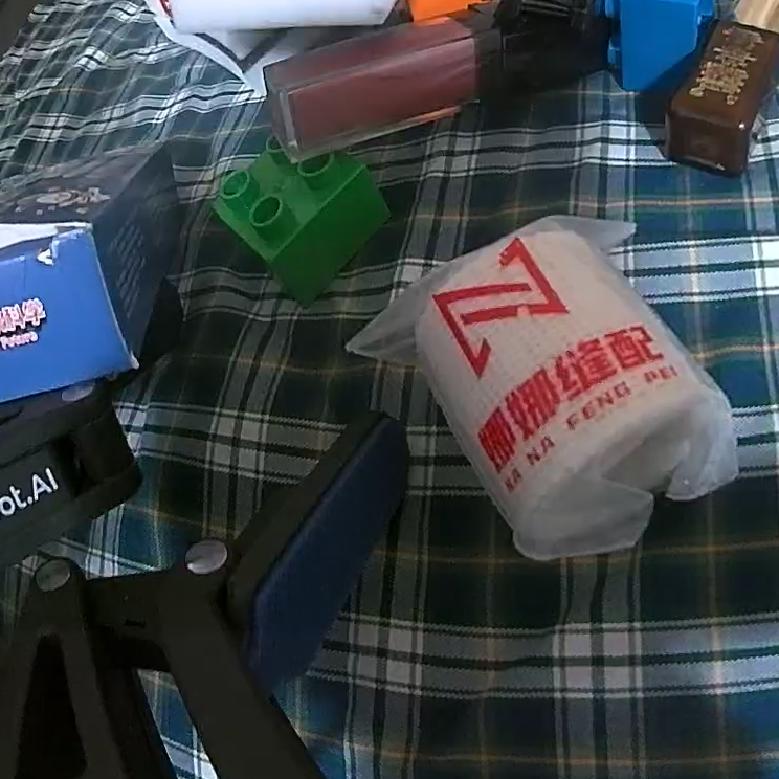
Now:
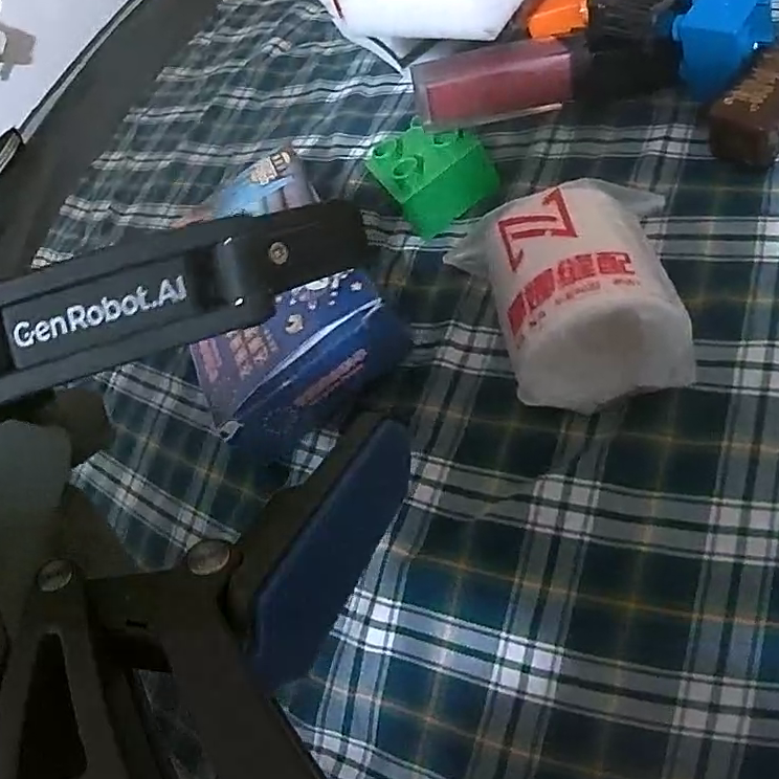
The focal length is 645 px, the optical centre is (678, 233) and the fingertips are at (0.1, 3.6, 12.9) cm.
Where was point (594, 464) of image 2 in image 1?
[624, 600]
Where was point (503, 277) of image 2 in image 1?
[457, 379]
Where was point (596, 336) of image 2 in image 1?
[625, 457]
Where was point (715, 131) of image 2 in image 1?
[676, 129]
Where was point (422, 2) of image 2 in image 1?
out of view
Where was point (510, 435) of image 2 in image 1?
[492, 575]
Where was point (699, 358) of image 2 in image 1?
[736, 439]
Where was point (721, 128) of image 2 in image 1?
[686, 125]
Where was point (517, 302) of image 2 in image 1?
[496, 421]
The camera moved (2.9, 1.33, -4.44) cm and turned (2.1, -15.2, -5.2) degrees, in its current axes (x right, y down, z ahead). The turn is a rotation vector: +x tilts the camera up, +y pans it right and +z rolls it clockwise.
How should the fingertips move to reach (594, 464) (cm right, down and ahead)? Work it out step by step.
Same point in image 1: (624, 600)
Lens distortion: too large to triangulate
Estimated depth ≈ 13.6 cm
Right of the camera ≈ -1.9 cm
Down from the camera ≈ 5.1 cm
Offset = (right, down, depth) − fingertips = (-1.9, 5.1, 13.6) − (0.1, 3.6, 12.9) = (-2.0, 1.5, 0.7) cm
Is that point where the fingertips would close? maybe
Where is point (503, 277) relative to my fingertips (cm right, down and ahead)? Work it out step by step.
Same point in image 1: (457, 379)
Lens distortion: large, but it mostly cancels out here
Corrected for the turn = (457, 379) rotated by (-2.1, 15.2, 5.2) degrees = (622, 383)
Disparity in x = 622 − 503 = 119 px
Pixels from centre = 622 − 678 = -56 px
Depth = (focal length × move right − pixels from centre × move ahead) / disparity = (645 × 2.9 − (-56) × (-4.44)) / 119 = (1870.5 − 248.64) / 119 = 1621.86 / 119 = 13.6 cm
Right of the camera = (x − centre x) × depth / focal length = (503 − 678) × 13.6 / 645 = -3.7 cm
Down from the camera = (y − centre y) × depth / focal length = (277 − 233) × 13.6 / 645 = 0.9 cm
Offset = (right, down, depth) − fingertips = (-3.7, 0.9, 13.6) − (0.1, 3.6, 12.9) = (-3.8, -2.7, 0.7) cm
Is that point where the fingertips would close? no
